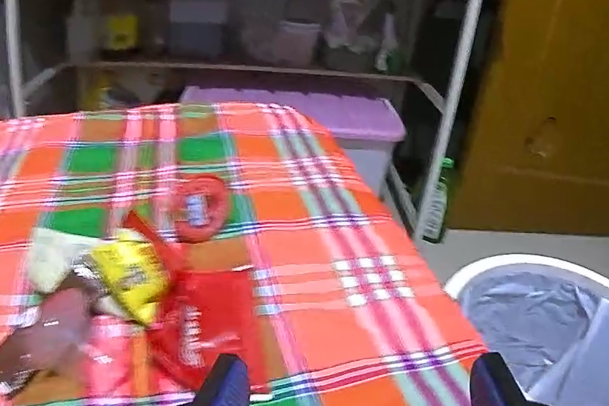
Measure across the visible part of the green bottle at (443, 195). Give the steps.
Actual size ≈ 22.4 cm
Edge pixels: (430, 241), (453, 163)
Size in pixels = sqrt((453 - 430)^2 + (241 - 163)^2) = 81 px
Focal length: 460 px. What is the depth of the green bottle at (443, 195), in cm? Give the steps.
Distance from the camera = focal length * actual size / size in pixels = 460 * 22.4 / 81 = 127.2 cm
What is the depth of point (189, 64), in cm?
108.0
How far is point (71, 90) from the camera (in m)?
1.111
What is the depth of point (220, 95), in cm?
109.2
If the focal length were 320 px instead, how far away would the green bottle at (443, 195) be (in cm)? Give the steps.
Distance from the camera = focal length * actual size / size in pixels = 320 * 22.4 / 81 = 88.5 cm
